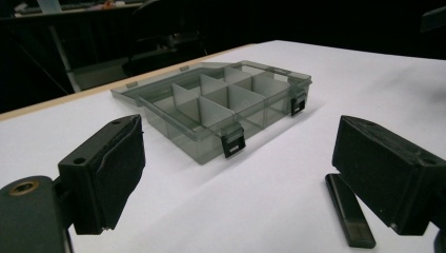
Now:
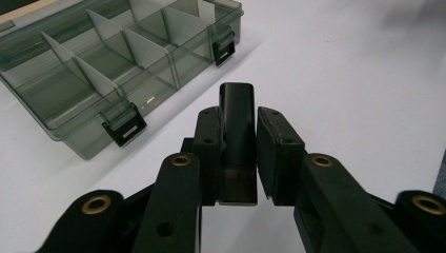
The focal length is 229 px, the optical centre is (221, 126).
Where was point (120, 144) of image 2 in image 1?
[226, 156]
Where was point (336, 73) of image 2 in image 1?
[390, 127]
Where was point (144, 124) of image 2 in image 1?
[244, 145]
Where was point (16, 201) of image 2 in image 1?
[153, 184]
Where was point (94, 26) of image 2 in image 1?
[200, 85]
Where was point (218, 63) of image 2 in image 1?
[292, 114]
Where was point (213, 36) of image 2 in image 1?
[292, 93]
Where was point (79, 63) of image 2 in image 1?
[200, 101]
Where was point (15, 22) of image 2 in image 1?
[138, 83]
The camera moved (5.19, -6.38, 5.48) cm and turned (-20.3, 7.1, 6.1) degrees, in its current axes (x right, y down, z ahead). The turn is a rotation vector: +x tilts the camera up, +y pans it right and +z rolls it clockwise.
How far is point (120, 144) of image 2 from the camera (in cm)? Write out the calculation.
Same point in image 1: (226, 156)
Lens distortion: small
With the camera's turn undone = (226, 156) rotated by (20.3, -7.1, -6.1) degrees = (196, 75)
Shift in x = 196 - 120 = 76 px
Pixels from centre = 196 - 221 = -25 px
Depth = (focal length * move right - pixels from centre * move ahead) / shift = (229 * 5.19 - (-25) * 5.48) / 76 = (1188.51 - (-137)) / 76 = 1325.51 / 76 = 17.4 cm
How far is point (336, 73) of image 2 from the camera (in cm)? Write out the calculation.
Same point in image 1: (390, 127)
Lens distortion: small
With the camera's turn undone = (390, 127) rotated by (20.3, -7.1, -6.1) degrees = (355, 29)
Shift in y = 29 - 73 = -44 px
Pixels from centre = 29 - 126 = -97 px
Depth = (focal length * move down - pixels from centre * move ahead) / shift = (229 * (-6.38) - (-97) * 5.48) / (-44) = (-1461.02 - (-531.56)) / (-44) = -929.46 / (-44) = 21.1 cm
